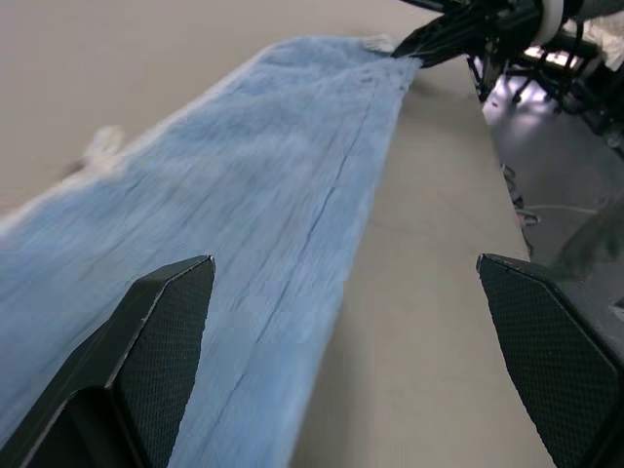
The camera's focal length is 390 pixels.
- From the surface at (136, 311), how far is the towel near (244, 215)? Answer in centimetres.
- ~9.4 centimetres
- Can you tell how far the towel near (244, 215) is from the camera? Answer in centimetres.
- ~16.0 centimetres
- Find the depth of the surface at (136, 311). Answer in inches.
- ~2.7 inches
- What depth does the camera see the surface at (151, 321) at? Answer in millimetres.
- ~67 millimetres
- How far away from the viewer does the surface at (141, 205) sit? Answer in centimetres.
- ~15.2 centimetres
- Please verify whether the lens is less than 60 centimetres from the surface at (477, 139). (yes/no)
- yes
